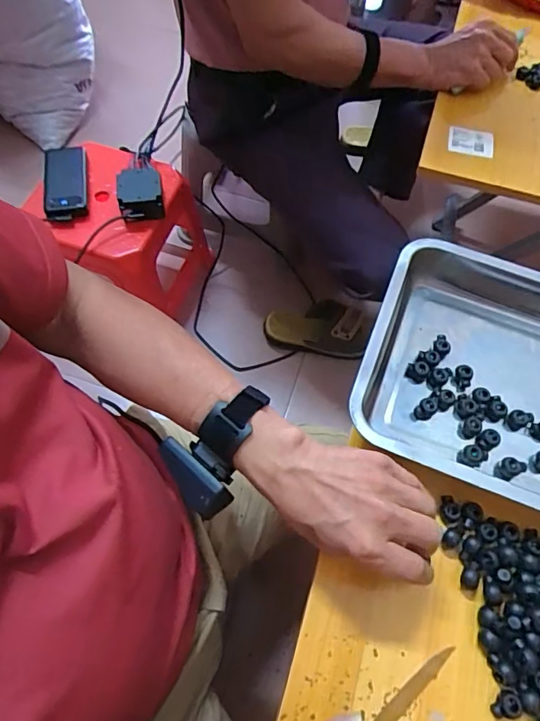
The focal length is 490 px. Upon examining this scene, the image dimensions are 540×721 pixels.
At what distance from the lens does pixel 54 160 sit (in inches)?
34.40

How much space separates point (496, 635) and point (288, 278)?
0.884 m

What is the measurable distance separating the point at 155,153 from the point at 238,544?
2.564 ft

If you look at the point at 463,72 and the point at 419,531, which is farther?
the point at 463,72

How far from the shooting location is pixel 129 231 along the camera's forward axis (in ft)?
2.824

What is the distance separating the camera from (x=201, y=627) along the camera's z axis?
0.456 m

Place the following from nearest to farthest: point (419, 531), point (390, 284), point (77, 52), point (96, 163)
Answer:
1. point (419, 531)
2. point (390, 284)
3. point (96, 163)
4. point (77, 52)

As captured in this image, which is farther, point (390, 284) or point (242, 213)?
point (242, 213)

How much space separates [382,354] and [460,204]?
0.842 m

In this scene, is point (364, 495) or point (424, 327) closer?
point (364, 495)

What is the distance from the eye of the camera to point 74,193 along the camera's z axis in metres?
0.863

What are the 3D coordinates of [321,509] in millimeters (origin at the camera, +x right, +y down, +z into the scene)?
(37, 108, 354)

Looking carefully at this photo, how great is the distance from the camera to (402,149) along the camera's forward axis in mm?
1123

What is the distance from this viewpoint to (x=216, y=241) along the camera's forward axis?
1163 millimetres

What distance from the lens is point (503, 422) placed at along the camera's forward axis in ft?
1.560

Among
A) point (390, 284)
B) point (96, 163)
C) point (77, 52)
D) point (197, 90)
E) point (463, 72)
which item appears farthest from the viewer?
point (77, 52)

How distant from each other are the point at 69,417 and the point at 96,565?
0.106 meters

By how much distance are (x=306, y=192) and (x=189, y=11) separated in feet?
0.972

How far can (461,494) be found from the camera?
0.460m

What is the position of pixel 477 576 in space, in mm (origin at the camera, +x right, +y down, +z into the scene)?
(168, 175, 396)

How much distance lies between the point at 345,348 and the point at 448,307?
19.67 inches

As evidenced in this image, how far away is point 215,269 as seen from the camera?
1.168 meters

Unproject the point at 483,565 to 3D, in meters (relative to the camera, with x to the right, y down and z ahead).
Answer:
(0.175, 0.168, 0.400)
